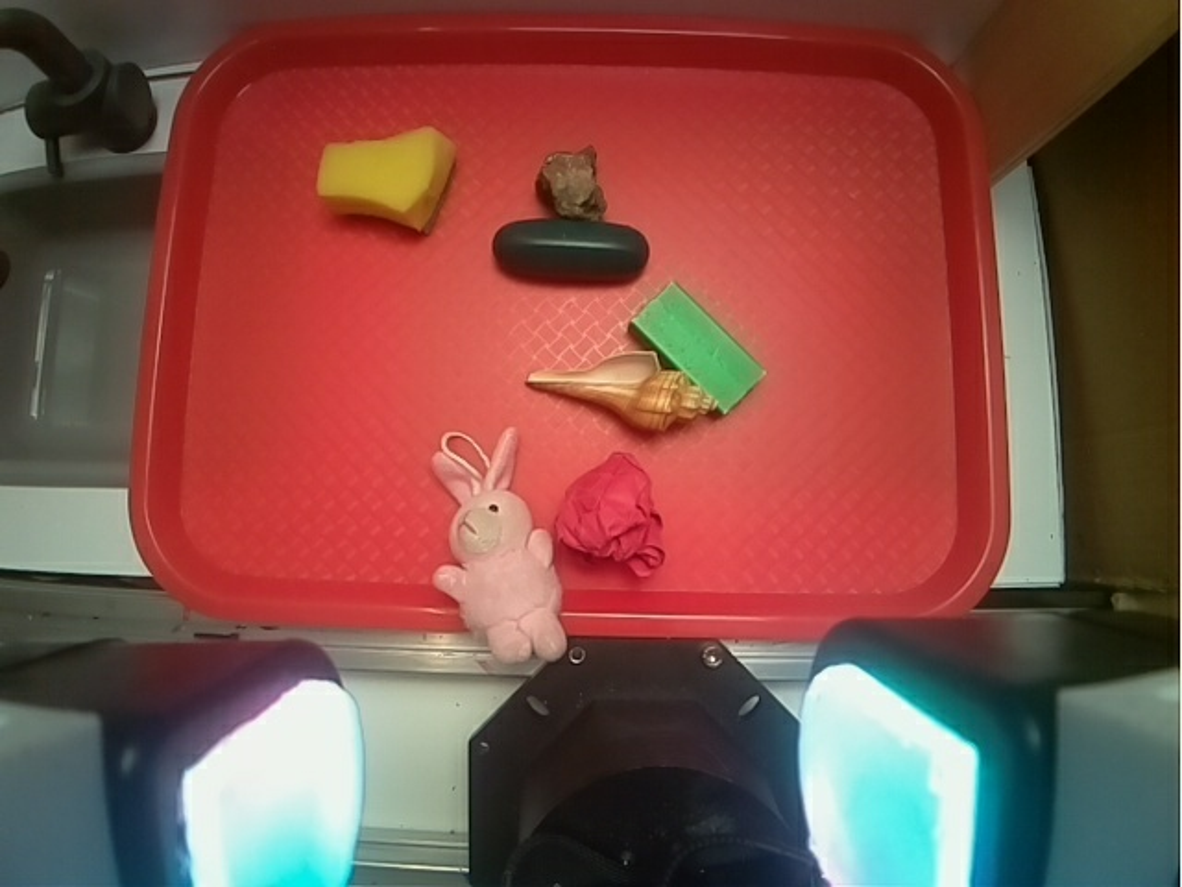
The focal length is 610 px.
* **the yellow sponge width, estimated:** 3.9 cm
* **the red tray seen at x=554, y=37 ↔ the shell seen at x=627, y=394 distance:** 19.0 cm
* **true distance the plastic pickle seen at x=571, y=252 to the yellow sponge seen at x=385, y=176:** 9.3 cm
